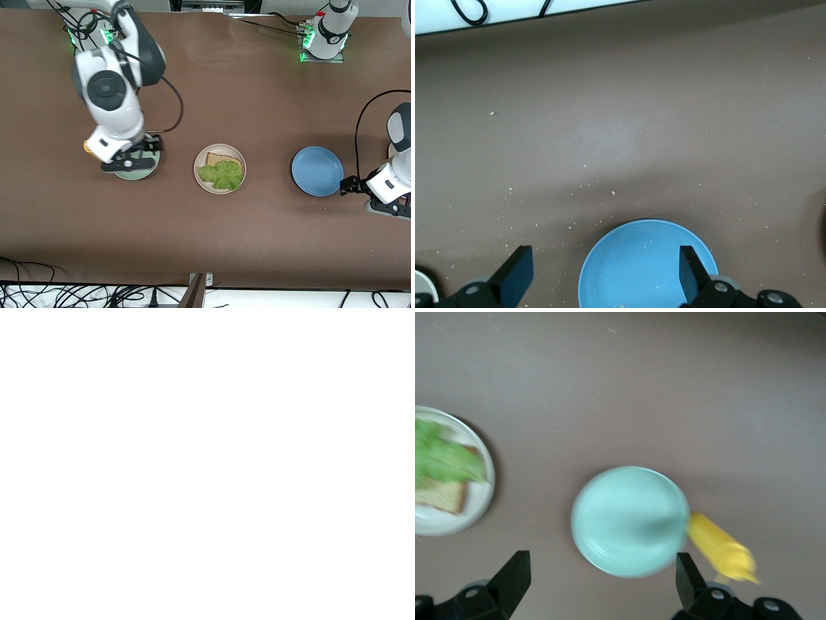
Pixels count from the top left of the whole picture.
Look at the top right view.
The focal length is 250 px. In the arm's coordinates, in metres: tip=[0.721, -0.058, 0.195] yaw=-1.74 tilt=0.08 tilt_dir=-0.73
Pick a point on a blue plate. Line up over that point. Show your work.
Blue plate: at (640, 257)
Where the gripper would land: (610, 196)
Error right in the image ≈ 0.043 m
Error up in the image ≈ -0.089 m
Image right, in the arm's axes = (cos(yaw), sin(yaw)) = (cos(-1.74), sin(-1.74)) = (-0.168, -0.986)
Image up, in the arm's axes = (-sin(yaw), cos(yaw)) = (0.986, -0.168)
Move = error right · image right + error up · image up = 0.043 · (-0.168, -0.986) + (-0.089) · (0.986, -0.168) = (-0.095, -0.027) m
Target = tip + move = (0.721, -0.058) + (-0.095, -0.027) = (0.626, -0.085) m
Distance to move = √((-0.095)² + (-0.027)²) = 0.099 m
Lined up already (within 0.02 m)? 0.099 ≥ 0.02, so no
